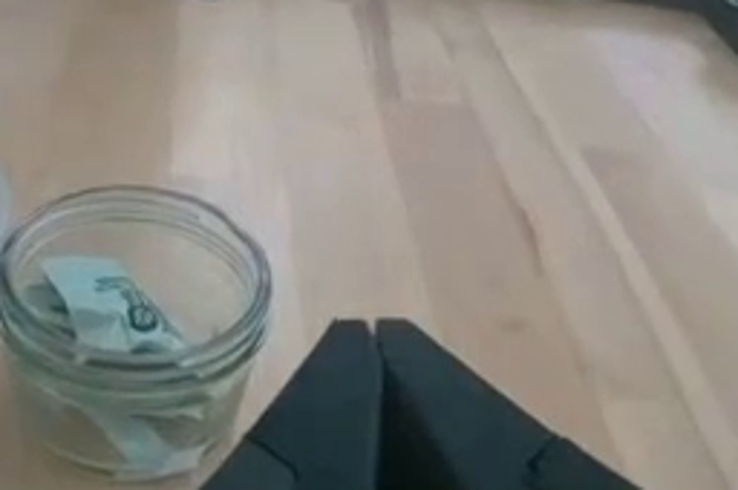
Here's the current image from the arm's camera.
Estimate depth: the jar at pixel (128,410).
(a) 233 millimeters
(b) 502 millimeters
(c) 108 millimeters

a

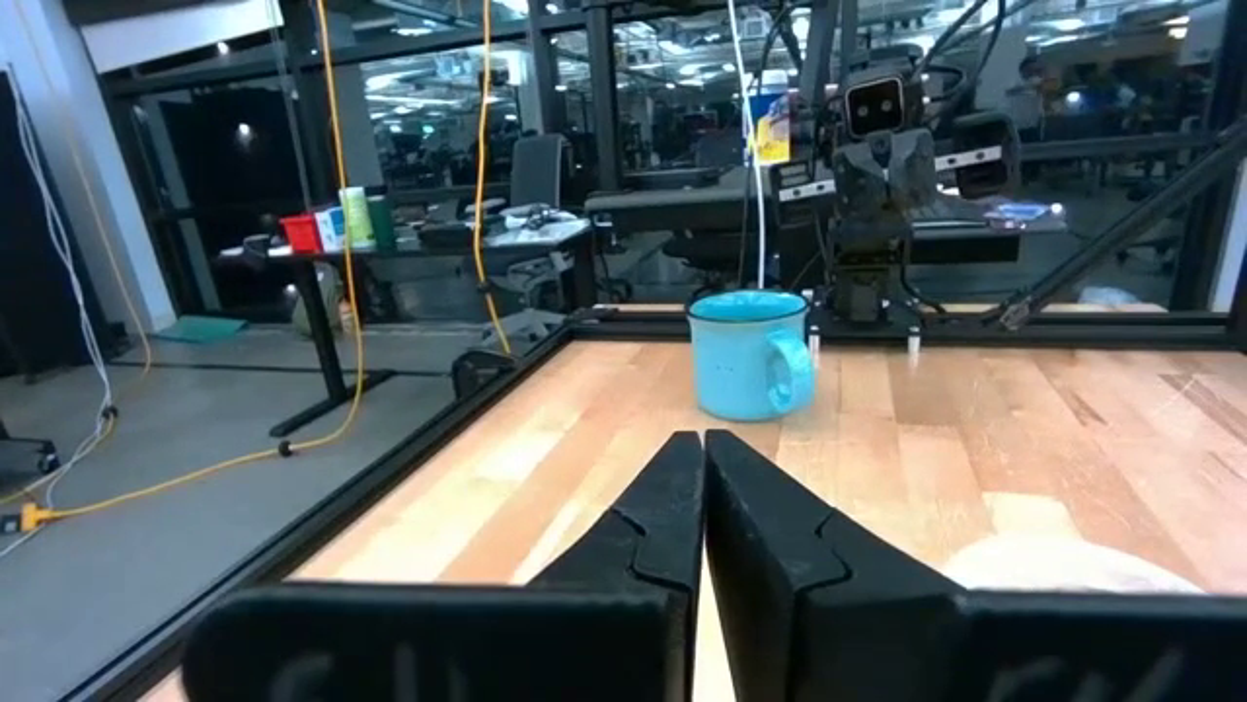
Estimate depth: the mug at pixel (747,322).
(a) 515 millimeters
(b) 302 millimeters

a

